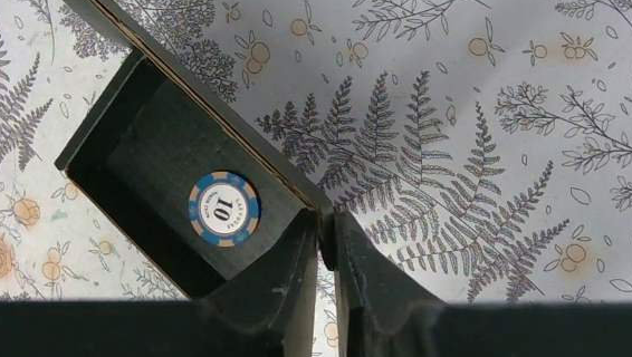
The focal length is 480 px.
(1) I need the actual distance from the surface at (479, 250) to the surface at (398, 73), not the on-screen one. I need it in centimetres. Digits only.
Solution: 9
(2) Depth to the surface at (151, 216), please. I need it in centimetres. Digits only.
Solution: 27
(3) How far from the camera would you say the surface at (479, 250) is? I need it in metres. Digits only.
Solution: 0.23
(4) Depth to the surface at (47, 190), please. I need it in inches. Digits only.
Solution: 11
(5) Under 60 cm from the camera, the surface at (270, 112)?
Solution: Yes
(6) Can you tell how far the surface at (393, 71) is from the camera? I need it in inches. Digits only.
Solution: 9
